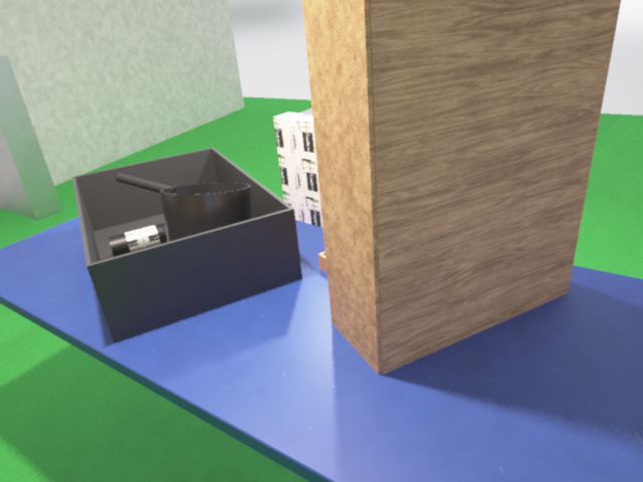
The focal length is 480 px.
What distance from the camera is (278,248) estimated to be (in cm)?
99.9

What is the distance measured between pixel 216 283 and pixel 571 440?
660mm

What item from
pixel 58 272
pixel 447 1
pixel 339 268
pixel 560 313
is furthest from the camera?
pixel 58 272

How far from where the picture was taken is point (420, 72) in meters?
0.590

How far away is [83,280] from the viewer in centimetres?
113.4

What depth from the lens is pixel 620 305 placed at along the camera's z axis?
0.880 m

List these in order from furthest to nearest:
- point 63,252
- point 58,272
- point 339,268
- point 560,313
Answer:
point 63,252 > point 58,272 > point 560,313 > point 339,268

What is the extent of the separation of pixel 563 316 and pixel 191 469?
1.101m

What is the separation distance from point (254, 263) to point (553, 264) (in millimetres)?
574

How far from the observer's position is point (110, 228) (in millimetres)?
1394

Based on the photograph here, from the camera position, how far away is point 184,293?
3.071 ft

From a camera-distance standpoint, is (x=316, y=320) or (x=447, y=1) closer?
(x=447, y=1)

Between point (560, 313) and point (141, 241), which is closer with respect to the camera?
point (560, 313)

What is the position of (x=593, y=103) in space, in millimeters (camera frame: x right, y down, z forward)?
(431, -217, 754)

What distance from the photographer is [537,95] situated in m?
0.693

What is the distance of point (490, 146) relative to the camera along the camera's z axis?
2.262 feet

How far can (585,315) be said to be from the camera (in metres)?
0.863

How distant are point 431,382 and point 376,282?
194mm

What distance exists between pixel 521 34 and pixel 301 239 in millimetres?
728

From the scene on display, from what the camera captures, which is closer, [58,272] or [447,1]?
[447,1]

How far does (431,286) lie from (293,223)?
0.355 meters

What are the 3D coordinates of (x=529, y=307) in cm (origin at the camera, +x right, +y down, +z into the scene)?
(39.0, 12.5, 89.0)

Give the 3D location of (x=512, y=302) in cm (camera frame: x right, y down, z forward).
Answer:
(34.6, 11.2, 85.9)
